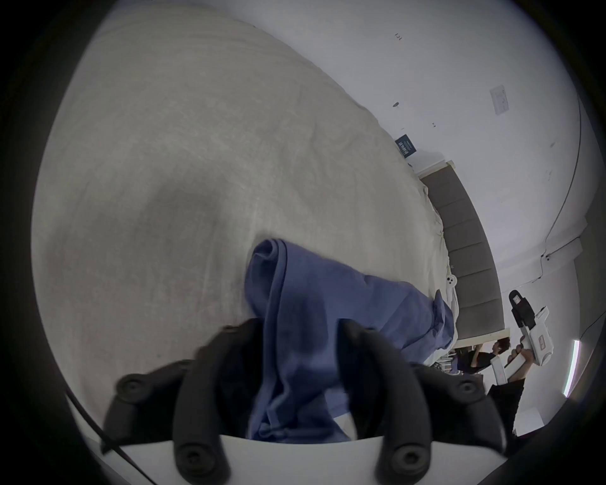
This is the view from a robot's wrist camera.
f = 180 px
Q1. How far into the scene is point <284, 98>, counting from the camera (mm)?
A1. 190 mm

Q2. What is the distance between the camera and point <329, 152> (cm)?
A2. 21.7 cm

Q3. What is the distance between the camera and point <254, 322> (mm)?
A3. 92 mm

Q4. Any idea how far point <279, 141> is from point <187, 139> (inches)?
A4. 3.4 in

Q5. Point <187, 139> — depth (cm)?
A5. 9.3 cm

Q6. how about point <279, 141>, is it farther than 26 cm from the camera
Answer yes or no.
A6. no

